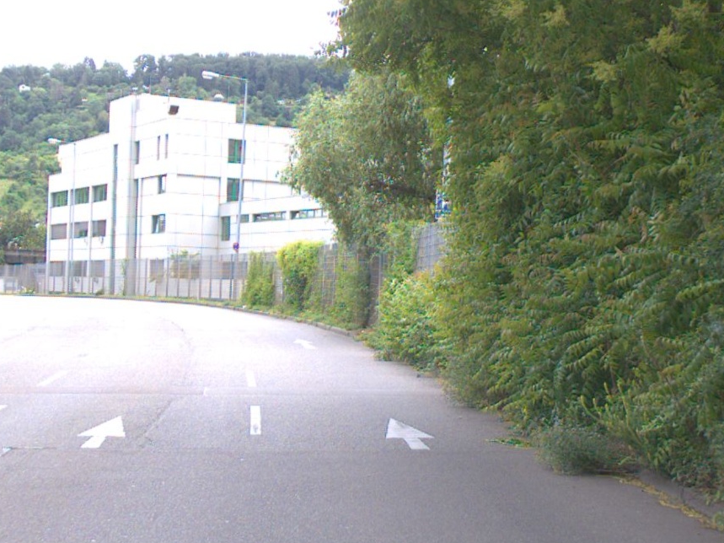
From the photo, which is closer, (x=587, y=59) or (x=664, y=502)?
(x=664, y=502)

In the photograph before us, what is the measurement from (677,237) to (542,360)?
11.5 ft

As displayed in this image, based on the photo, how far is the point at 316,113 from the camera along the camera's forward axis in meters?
37.1

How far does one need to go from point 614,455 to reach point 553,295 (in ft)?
6.28

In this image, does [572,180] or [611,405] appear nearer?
[611,405]

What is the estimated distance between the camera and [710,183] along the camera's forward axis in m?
9.17

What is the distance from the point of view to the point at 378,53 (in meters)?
16.1

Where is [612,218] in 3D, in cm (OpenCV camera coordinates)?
(215, -43, 1165)

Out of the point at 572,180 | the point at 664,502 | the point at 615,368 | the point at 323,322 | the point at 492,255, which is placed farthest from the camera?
the point at 323,322

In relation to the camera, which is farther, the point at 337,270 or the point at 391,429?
the point at 337,270

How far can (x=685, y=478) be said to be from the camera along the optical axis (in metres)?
9.78

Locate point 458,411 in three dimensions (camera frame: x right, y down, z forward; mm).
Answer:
(1202, 1664, 16977)

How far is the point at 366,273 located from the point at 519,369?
26010 mm

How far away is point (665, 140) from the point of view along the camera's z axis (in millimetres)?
10695

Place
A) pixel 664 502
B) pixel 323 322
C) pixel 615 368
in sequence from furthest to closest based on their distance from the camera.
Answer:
pixel 323 322, pixel 615 368, pixel 664 502

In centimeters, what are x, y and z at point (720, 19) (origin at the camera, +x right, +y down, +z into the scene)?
(362, -242, 1368)

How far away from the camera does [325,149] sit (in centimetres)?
3593

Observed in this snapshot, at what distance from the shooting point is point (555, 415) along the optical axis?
13.8m

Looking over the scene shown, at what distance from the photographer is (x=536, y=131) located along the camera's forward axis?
509 inches

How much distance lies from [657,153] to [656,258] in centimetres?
110

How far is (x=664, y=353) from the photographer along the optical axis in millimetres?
10426

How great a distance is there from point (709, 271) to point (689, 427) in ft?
4.06

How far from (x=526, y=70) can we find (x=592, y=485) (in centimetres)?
445
